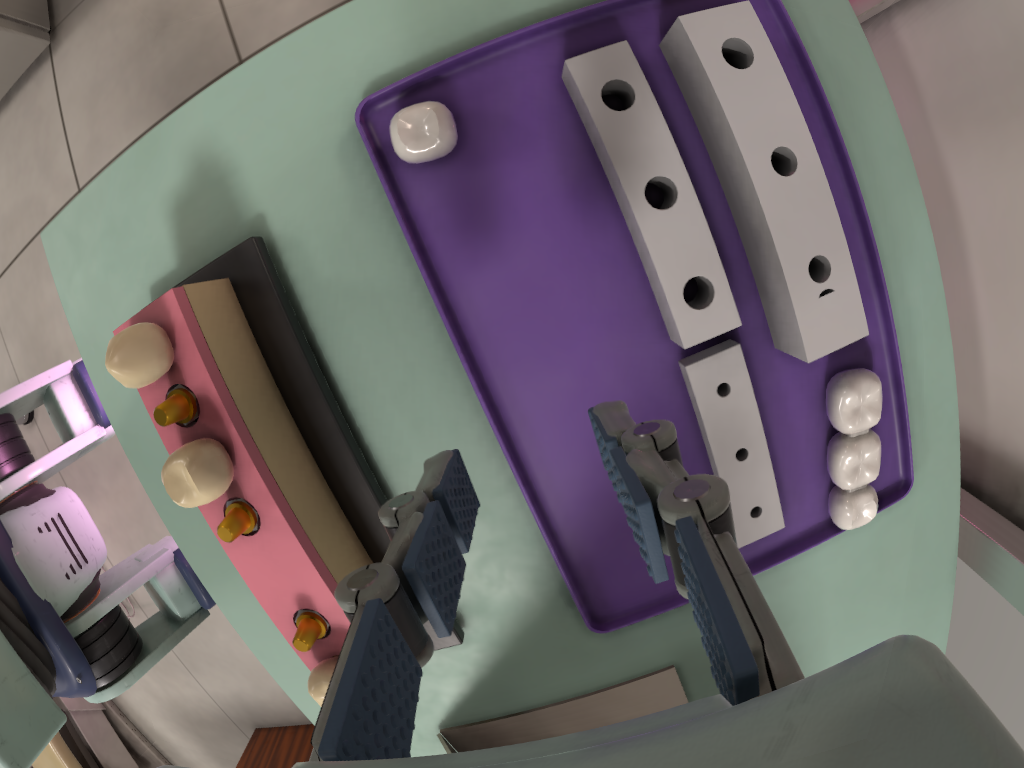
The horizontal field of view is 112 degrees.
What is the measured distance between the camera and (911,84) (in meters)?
0.26

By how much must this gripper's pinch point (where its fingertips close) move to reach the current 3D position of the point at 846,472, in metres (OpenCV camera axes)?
(0.188, 0.019, 0.093)

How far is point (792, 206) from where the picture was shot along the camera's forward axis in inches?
8.22

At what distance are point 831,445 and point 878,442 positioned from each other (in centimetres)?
3.0

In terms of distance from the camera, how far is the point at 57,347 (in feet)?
3.84

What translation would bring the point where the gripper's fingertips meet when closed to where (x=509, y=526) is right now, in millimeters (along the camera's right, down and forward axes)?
(-8, 52, 134)

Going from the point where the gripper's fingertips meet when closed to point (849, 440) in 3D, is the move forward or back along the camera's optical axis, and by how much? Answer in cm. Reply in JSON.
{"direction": "forward", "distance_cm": 9.1}

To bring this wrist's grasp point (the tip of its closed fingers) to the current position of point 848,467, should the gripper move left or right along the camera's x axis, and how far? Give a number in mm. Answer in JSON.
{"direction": "right", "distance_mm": 189}

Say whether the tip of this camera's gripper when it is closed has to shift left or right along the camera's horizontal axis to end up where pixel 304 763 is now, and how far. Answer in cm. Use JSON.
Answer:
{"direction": "left", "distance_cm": 3.3}

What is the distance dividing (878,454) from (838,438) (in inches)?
1.15

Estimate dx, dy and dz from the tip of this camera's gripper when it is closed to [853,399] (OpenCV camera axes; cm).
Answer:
(18.1, -2.4, 7.9)

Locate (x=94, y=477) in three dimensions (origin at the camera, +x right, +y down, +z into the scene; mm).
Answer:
(-1324, 297, 1277)

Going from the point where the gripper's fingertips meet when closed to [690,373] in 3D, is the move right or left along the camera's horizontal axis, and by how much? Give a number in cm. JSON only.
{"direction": "right", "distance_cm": 8.4}

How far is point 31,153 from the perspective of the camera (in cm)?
101.7

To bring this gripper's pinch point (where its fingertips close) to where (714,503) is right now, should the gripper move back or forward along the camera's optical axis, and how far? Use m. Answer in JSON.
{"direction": "back", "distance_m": 0.068}

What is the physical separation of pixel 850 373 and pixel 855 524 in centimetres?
9.6

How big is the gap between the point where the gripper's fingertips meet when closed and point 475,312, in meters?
0.12

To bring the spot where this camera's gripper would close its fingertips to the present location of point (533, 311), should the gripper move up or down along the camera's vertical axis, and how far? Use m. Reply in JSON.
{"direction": "up", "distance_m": 0.069}

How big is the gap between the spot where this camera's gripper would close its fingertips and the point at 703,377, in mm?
132

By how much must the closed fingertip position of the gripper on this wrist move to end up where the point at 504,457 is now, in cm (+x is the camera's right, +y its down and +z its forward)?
(-1.1, 0.9, 12.3)
